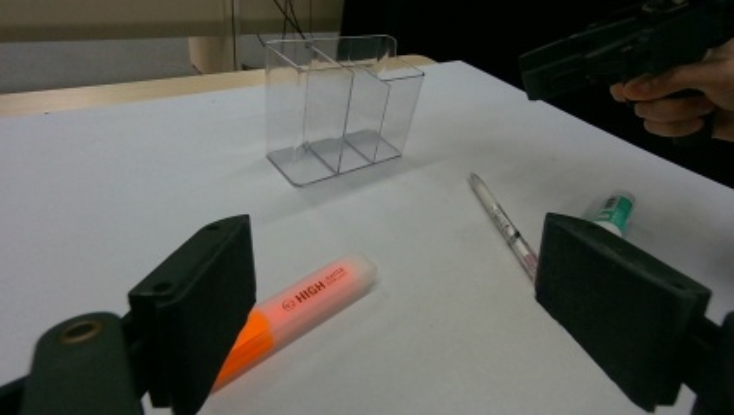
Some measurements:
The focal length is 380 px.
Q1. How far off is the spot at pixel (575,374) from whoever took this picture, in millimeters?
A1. Maybe 225 millimeters.

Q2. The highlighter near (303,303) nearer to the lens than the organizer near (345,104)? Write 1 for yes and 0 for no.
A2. 1

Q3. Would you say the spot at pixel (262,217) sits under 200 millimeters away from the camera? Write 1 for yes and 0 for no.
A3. 0

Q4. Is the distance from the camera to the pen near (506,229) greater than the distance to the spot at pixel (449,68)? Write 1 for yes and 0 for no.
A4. 0

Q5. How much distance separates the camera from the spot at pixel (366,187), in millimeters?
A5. 337 millimeters.

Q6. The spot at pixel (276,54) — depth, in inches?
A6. Estimated at 11.0 inches.

